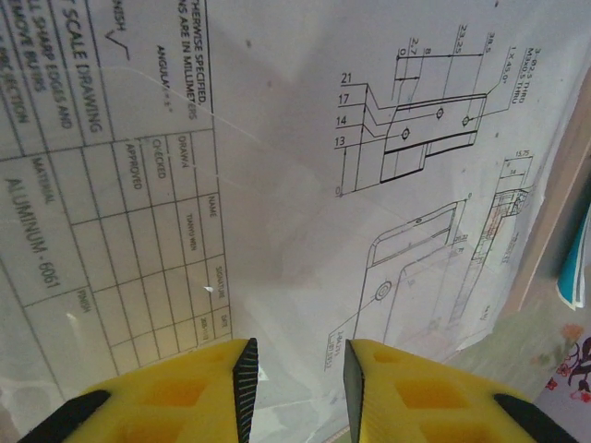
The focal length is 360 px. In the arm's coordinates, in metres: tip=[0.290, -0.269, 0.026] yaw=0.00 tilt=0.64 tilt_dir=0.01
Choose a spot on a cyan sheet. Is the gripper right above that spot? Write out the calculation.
Cyan sheet: at (574, 268)
Spot straight below the gripper: (277, 311)
Offset right in the picture ≈ 0.214 m
Offset up in the picture ≈ -0.065 m, after correcting for the viewing angle (in raw pixels, the point is above the landing spot)
Picture right, in the arm's axes = (cos(yaw), sin(yaw)) = (cos(0.00), sin(0.00)) = (1.000, 0.000)
Picture up, in the arm's axes = (-sin(yaw), cos(yaw)) = (0.000, 1.000)
Move = offset right · picture right + offset up · picture up = 0.214 · (1.000, 0.000) + (-0.065) · (0.000, 1.000) = (0.214, -0.065) m
Goal = tip + move = (0.290, -0.269) + (0.214, -0.065) = (0.504, -0.334) m
Distance to move = √(0.214² + (-0.065)²) = 0.224 m
Lined up (within 0.02 m)? 0.224 ≥ 0.02, so no
